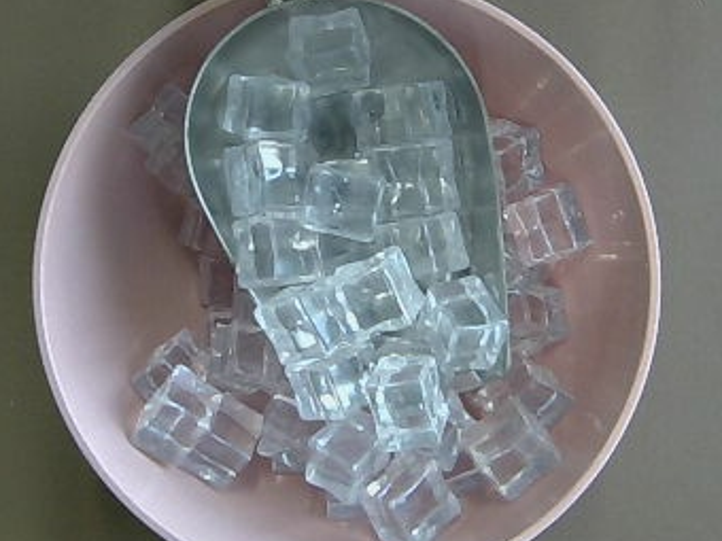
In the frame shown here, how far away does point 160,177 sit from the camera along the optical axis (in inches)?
14.23

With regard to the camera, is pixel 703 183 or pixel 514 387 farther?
pixel 703 183

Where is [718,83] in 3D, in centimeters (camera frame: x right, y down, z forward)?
(14.8, -7.8, 40.9)

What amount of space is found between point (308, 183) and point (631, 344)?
11.6 centimetres

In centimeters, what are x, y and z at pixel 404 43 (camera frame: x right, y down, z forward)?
(1.4, -7.3, 31.2)

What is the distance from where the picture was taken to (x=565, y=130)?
0.34 m

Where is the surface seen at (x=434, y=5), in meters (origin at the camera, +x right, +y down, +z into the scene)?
(0.024, -0.087, 0.317)

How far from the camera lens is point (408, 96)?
318 mm

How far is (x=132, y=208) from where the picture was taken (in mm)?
356

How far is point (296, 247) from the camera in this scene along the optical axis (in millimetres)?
322

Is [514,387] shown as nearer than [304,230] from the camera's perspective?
No

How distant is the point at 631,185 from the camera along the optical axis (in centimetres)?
31.3

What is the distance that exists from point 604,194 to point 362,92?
89 millimetres

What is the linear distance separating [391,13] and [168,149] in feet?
0.32

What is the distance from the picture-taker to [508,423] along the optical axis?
334 millimetres

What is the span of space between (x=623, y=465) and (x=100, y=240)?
22.6cm

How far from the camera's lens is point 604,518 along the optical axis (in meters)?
0.41

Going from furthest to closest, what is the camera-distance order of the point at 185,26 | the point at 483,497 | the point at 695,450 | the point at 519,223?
the point at 695,450 → the point at 519,223 → the point at 483,497 → the point at 185,26

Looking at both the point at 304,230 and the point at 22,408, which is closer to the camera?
the point at 304,230

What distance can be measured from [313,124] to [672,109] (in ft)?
0.55

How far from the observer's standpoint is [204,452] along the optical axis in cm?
34.4

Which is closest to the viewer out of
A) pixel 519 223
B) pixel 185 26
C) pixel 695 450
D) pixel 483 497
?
pixel 185 26

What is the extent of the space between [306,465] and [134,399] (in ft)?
0.22
